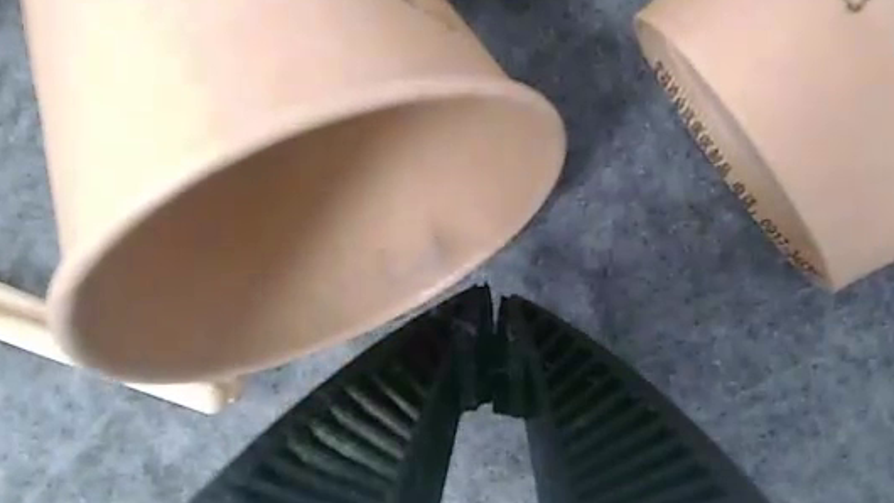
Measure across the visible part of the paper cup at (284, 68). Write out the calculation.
Actual span ≈ 5.7 cm
Endpoints: (38, 93), (483, 48)
Apparent span = √((483 − 38)² + (93 − 48)²) = 447 px
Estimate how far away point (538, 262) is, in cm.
14.8
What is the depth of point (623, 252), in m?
0.147
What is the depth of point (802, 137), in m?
0.098
